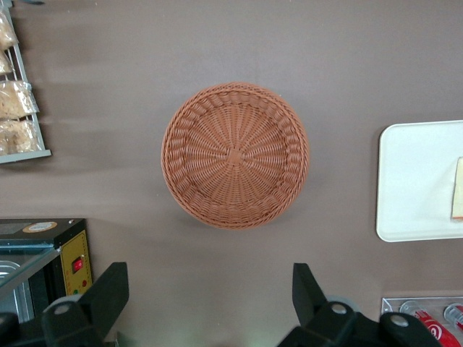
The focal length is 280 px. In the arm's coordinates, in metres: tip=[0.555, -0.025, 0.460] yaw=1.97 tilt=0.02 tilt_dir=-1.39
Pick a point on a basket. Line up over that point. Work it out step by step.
Basket: at (235, 153)
Spot straight below the gripper: (230, 168)
Error right in the image ≈ 0.010 m
Error up in the image ≈ 0.032 m
Image right, in the arm's axes = (cos(yaw), sin(yaw)) = (cos(1.97), sin(1.97)) = (-0.389, 0.921)
Image up, in the arm's axes = (-sin(yaw), cos(yaw)) = (-0.921, -0.389)
Move = error right * image right + error up * image up = 0.010 * (-0.389, 0.921) + 0.032 * (-0.921, -0.389) = (-0.033, -0.003) m
Target = tip + move = (0.555, -0.025) + (-0.033, -0.003) = (0.522, -0.028) m
Length of the move = sqrt((-0.033)^2 + (-0.003)^2) = 0.033 m
Lined up to begin with (within 0.02 m)? 0.033 >= 0.02, so no
